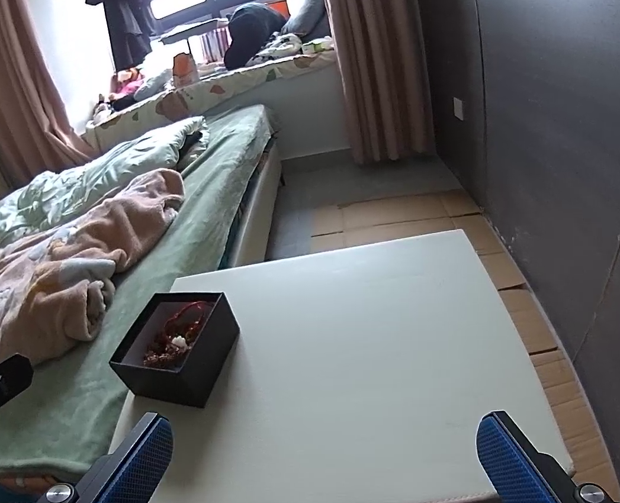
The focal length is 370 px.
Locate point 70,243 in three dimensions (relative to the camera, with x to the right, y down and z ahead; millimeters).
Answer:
(-471, -35, 608)

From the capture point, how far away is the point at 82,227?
62.8 centimetres

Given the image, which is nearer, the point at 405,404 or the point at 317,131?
the point at 405,404

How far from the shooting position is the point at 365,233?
136.7 centimetres

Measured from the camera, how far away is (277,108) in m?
1.797

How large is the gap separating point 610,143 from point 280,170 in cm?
149.4

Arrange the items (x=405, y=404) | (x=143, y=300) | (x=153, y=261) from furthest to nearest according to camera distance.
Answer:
(x=153, y=261) > (x=143, y=300) > (x=405, y=404)

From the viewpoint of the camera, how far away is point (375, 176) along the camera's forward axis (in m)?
1.767

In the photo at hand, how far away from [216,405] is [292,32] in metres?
1.993

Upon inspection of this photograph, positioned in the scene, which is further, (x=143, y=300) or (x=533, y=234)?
(x=533, y=234)

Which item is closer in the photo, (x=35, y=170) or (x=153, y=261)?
(x=153, y=261)

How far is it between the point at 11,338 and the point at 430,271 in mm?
634

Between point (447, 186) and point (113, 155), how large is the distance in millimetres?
1358

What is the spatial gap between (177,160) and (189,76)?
3.541 feet

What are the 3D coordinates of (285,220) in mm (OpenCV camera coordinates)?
(-108, -137, 1590)

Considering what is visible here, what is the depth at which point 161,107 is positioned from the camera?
1.772 m

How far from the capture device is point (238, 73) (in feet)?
5.545

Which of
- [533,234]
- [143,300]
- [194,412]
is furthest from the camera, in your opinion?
[533,234]

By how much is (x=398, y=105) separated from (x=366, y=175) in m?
0.395

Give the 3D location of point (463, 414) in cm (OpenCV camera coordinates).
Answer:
(13.0, 13.3, 26.4)

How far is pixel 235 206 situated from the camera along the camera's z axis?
0.963 meters

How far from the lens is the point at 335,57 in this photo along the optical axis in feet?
5.340

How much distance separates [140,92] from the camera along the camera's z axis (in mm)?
2121
